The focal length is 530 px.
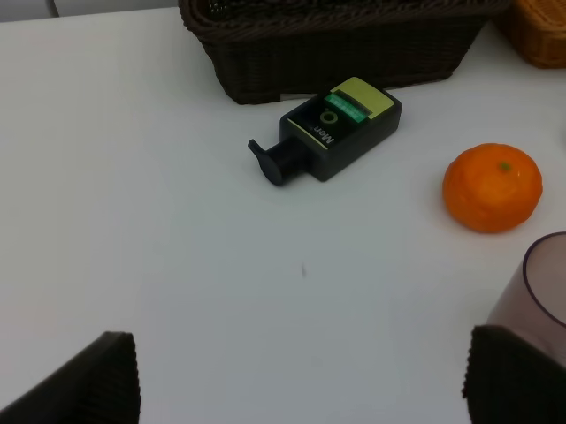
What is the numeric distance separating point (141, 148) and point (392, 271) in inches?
10.02

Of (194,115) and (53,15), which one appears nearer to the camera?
(194,115)

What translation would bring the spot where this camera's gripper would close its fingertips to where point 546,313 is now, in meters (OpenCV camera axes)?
(0.131, 0.021, 0.157)

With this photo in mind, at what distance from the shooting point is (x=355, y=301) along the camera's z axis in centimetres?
39.9

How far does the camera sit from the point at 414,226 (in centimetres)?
44.2

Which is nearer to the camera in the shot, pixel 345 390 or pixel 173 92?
pixel 345 390

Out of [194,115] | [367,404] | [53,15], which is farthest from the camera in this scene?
[53,15]

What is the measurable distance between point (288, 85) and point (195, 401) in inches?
11.90

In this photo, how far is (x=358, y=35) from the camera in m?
0.473

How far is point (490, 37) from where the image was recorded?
597 millimetres

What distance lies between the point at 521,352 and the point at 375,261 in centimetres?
31.8

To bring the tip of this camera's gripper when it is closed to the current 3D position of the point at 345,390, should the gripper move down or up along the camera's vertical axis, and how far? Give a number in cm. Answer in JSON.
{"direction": "down", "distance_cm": 8.7}

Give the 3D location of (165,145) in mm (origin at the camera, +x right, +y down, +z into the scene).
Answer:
(-114, -65, 503)

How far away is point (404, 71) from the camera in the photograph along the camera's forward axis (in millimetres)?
528

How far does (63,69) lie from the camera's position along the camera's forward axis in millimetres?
568

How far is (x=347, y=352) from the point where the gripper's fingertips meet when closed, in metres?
0.262

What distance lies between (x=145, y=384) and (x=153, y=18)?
0.437 meters

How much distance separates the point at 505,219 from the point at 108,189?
12.90 inches

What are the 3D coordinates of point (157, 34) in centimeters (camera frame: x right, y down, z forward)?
(-14.6, -20.4, 61.1)

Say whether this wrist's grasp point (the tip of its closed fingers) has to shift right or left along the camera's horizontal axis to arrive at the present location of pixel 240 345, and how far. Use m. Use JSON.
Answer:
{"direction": "left", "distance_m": 0.036}

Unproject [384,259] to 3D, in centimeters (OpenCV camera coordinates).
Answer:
(7.6, 3.5, 42.2)

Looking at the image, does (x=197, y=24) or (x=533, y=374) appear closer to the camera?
(x=533, y=374)

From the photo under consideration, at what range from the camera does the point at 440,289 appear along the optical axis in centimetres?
40.5

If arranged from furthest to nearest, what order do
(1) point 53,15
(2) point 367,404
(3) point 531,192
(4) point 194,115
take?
1. (1) point 53,15
2. (4) point 194,115
3. (3) point 531,192
4. (2) point 367,404

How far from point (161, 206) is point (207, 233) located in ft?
0.167

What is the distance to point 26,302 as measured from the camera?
15.72 inches

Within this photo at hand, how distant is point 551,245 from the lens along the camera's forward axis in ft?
1.023
